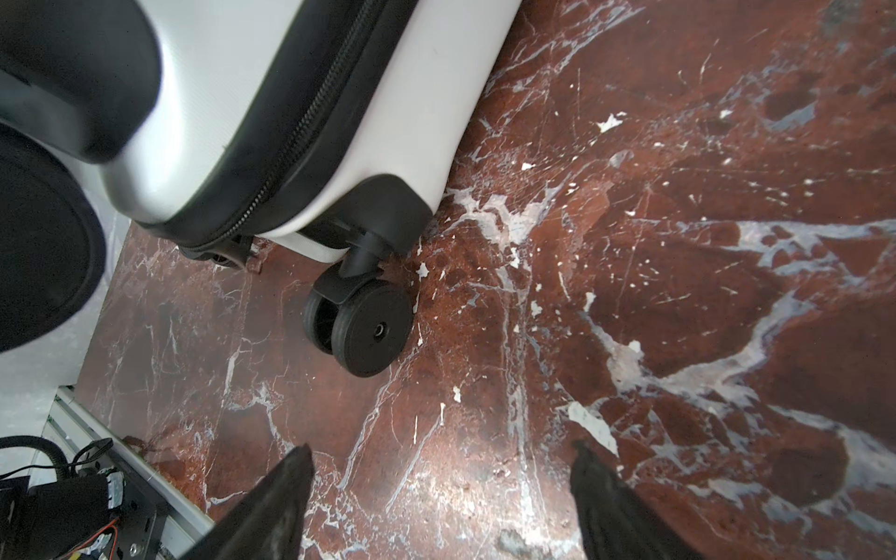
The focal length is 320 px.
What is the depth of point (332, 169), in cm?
13.3
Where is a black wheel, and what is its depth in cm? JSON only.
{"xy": [374, 319], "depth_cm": 18.7}
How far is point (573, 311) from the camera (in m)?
0.173
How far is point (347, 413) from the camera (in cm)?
23.0
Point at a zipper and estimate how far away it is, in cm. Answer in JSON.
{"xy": [303, 135], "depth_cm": 11.8}
